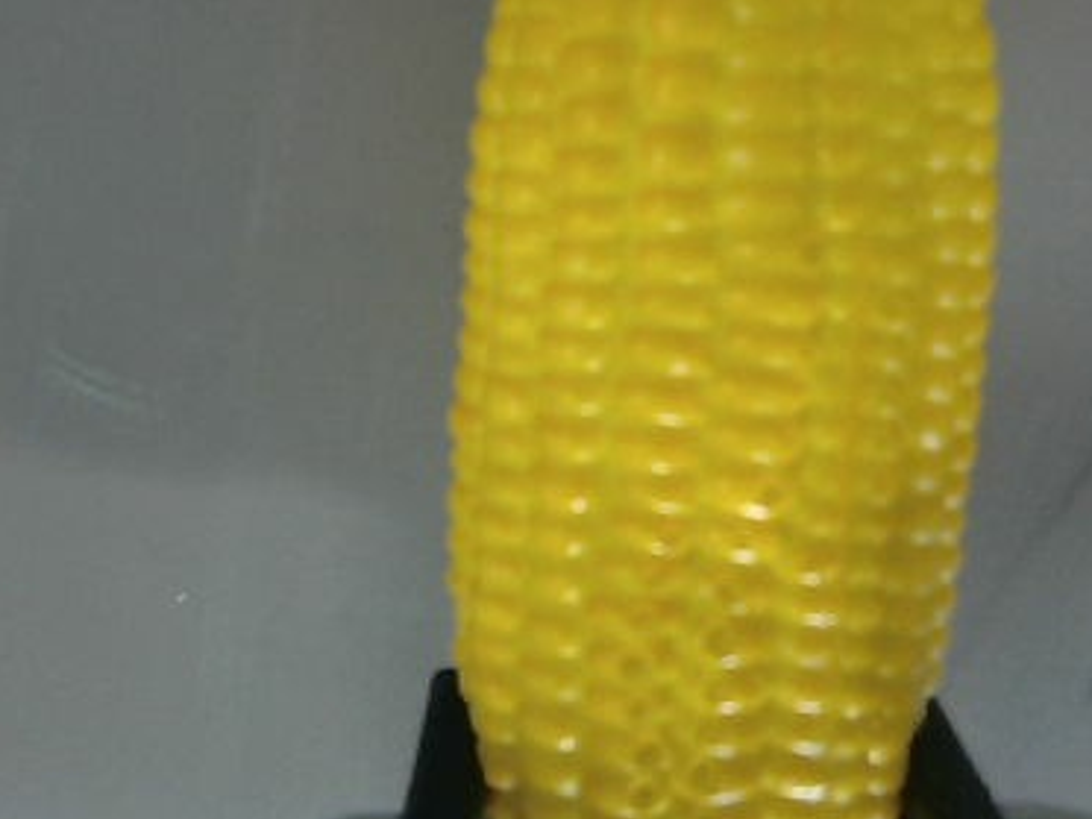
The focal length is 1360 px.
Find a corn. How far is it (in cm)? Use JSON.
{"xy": [729, 224], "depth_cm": 11.6}
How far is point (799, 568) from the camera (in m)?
0.118
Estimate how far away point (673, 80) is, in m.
0.117
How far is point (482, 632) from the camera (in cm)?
12.7
